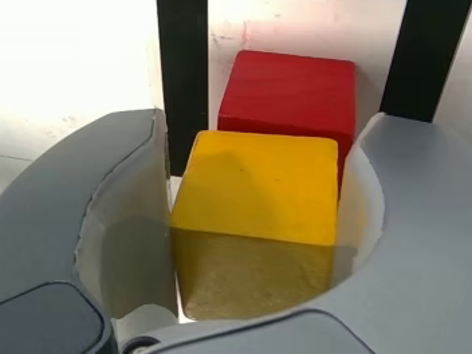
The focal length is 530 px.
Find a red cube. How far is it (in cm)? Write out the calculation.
Position in the image: (279, 94)
Edges: (228, 82), (354, 123)
Size in pixels = √((354 − 228)² + (123 − 82)²) = 133 px
Physical size ≈ 4.1 cm
Depth = focal length × physical size ÷ size in pixels = 530 × 4.1 ÷ 133 = 16.3 cm
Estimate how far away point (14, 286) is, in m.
0.076
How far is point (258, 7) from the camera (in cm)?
17.1
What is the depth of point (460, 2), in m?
0.152
